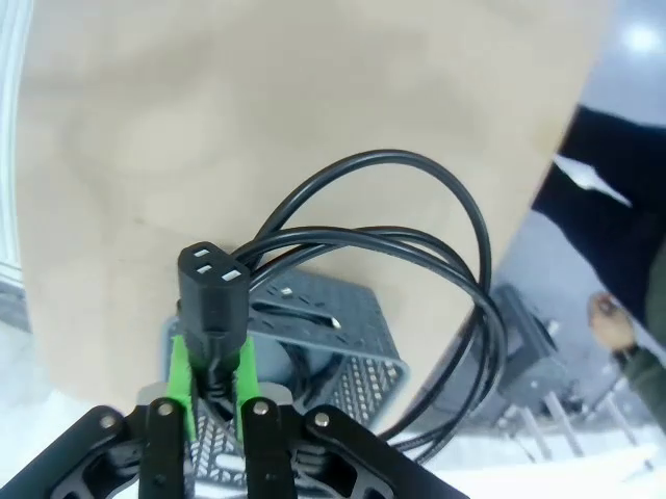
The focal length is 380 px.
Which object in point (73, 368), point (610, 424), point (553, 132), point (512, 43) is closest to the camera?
point (512, 43)

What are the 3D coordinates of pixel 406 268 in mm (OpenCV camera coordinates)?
(82, 13, 418)

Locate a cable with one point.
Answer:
[426,262]

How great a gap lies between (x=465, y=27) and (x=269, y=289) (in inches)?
12.26

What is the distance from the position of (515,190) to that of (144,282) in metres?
0.433

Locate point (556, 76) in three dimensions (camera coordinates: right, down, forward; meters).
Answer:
(0.231, -0.187, 0.311)

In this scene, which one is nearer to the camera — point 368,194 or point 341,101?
point 341,101

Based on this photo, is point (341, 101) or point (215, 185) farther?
point (215, 185)

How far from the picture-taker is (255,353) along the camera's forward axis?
0.467 meters

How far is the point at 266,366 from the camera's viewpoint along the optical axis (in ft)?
1.570

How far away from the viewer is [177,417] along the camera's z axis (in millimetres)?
87

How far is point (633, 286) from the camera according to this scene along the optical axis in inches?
19.69

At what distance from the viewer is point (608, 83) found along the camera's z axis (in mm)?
1023

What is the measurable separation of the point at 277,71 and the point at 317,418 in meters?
0.302

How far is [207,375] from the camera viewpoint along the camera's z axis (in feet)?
0.378

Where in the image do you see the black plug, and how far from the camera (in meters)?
[213,287], 0.095 meters

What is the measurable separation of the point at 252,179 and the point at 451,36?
0.767 ft

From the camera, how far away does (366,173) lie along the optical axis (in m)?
0.359

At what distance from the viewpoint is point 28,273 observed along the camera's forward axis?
1.287 ft
